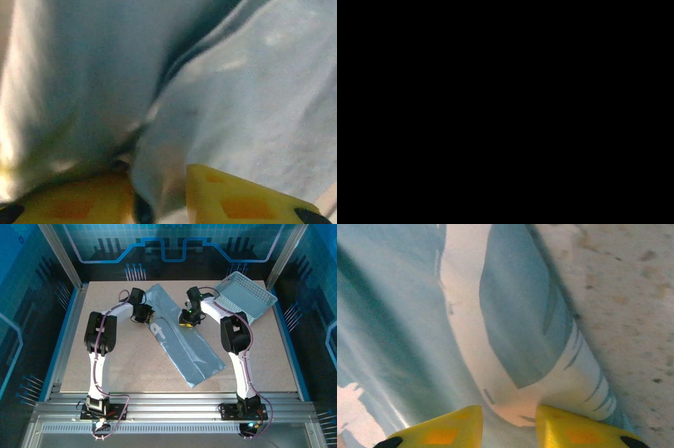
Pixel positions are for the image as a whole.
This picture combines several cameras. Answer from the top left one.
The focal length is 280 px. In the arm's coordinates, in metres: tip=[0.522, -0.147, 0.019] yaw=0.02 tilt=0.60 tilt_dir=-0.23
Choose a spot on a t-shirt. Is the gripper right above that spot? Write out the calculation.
T-shirt: at (139, 12)
Going straight down, the gripper lands at: (157, 177)
Offset right in the image: about 0.000 m
Offset up in the image: about 0.055 m
Image right, in the arm's axes = (cos(yaw), sin(yaw)) = (cos(0.02), sin(0.02)) = (1.000, 0.020)
Image up, in the arm's axes = (-sin(yaw), cos(yaw)) = (-0.020, 1.000)
Move = offset right * image right + offset up * image up = 0.000 * (1.000, 0.020) + 0.055 * (-0.020, 1.000) = (-0.001, 0.055) m
New position = tip + move = (0.522, -0.147) + (-0.001, 0.055) = (0.521, -0.092) m
Length of the move = sqrt((-0.001)^2 + 0.055^2) = 0.055 m
Lined up (within 0.02 m)? 0.055 >= 0.02, so no
